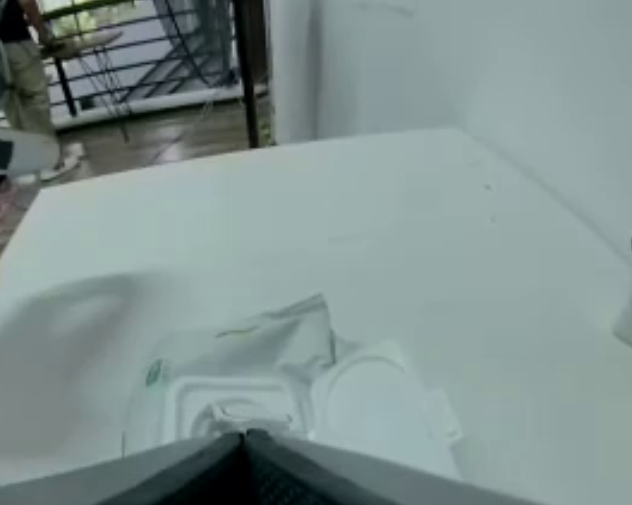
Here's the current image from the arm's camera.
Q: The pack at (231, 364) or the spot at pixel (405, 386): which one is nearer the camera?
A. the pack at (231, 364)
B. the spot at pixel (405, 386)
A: B.
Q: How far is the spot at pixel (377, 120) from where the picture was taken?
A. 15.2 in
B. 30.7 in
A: B.
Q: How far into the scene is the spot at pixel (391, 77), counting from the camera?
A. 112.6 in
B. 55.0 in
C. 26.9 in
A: C.
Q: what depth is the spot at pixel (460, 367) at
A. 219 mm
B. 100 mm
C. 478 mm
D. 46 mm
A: A.
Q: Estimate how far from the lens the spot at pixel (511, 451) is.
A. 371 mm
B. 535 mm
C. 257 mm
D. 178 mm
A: D.
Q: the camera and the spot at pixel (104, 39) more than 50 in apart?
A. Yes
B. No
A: A.
